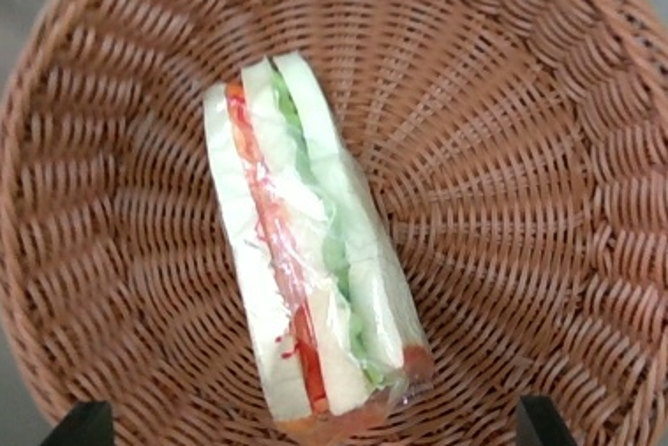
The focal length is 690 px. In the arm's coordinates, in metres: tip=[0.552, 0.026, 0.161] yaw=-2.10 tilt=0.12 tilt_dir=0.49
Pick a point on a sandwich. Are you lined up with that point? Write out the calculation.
Sandwich: pixel (342, 351)
Where the gripper would land: (334, 317)
Error right in the image ≈ 0.003 m
Error up in the image ≈ -0.009 m
Image right, in the arm's axes = (cos(yaw), sin(yaw)) = (cos(-2.10), sin(-2.10)) = (-0.505, -0.863)
Image up, in the arm's axes = (-sin(yaw), cos(yaw)) = (0.863, -0.505)
Move = error right · image right + error up · image up = 0.003 · (-0.505, -0.863) + (-0.009) · (0.863, -0.505) = (-0.009, 0.002) m
Target = tip + move = (0.552, 0.026) + (-0.009, 0.002) = (0.543, 0.028) m
Distance to move = √((-0.009)² + 0.002²) = 0.009 m
Lined up (within 0.02 m)? 0.009 < 0.02, so yes
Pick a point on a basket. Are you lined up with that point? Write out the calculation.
Basket: pixel (510, 90)
Where the gripper would land: (334, 317)
Error right in the image ≈ 0.063 m
Error up in the image ≈ 0.067 m
Image right, in the arm's axes = (cos(yaw), sin(yaw)) = (cos(-2.10), sin(-2.10)) = (-0.505, -0.863)
Image up, in the arm's axes = (-sin(yaw), cos(yaw)) = (0.863, -0.505)
Move = error right · image right + error up · image up = 0.063 · (-0.505, -0.863) + 0.067 · (0.863, -0.505) = (0.026, -0.088) m
Target = tip + move = (0.552, 0.026) + (0.026, -0.088) = (0.578, -0.062) m
Distance to move = √(0.026² + (-0.088)²) = 0.092 m
Lined up (within 0.02 m)? 0.092 ≥ 0.02, so no
